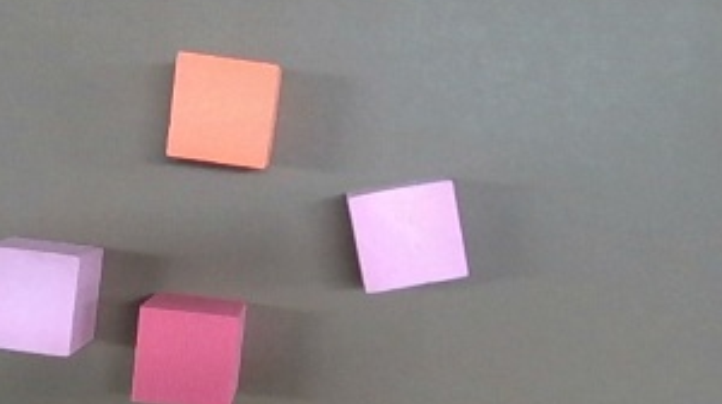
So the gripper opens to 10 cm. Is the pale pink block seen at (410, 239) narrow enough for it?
Yes
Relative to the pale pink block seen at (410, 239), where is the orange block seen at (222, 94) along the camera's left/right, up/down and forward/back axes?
Left by 11.0 cm, up by 8.4 cm, back by 0.9 cm
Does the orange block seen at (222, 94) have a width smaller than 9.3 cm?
Yes
